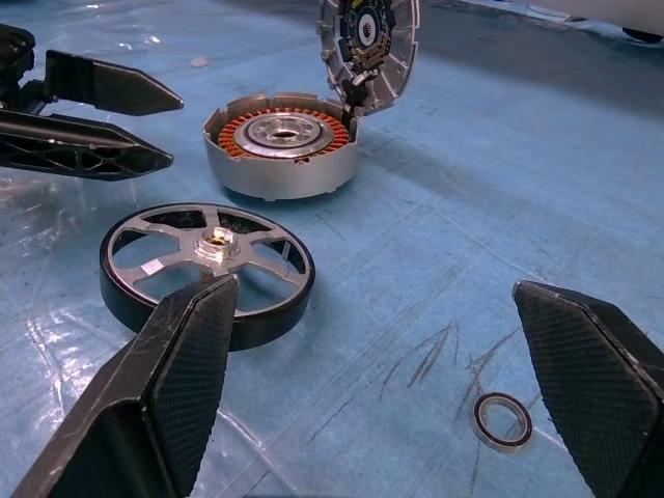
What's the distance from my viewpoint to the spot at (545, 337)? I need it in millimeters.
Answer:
89 millimeters.
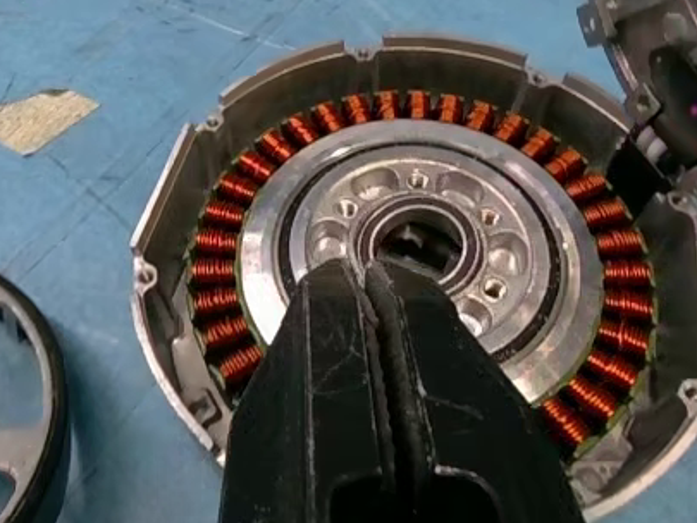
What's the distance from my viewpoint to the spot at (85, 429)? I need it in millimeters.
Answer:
126 millimeters.
